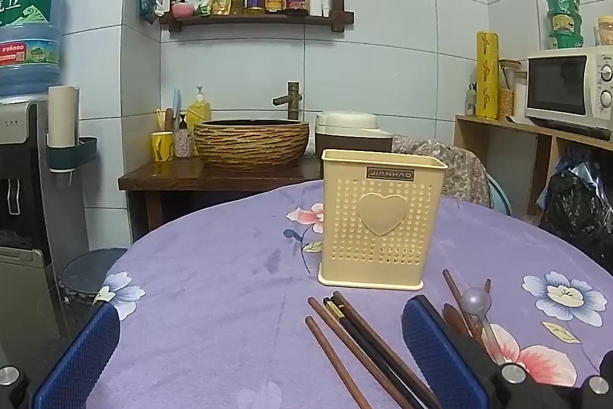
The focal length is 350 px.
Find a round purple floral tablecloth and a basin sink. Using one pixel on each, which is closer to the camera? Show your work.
Round purple floral tablecloth: at (213, 330), depth ~ 33.1 cm
Basin sink: at (250, 141), depth ~ 101.3 cm
Compare the depths: 33.1 < 101.3
Closer: round purple floral tablecloth
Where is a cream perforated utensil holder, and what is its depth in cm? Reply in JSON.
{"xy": [377, 225], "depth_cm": 38.3}
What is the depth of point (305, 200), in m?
0.741
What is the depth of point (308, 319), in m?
0.343
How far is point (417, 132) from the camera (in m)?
1.415
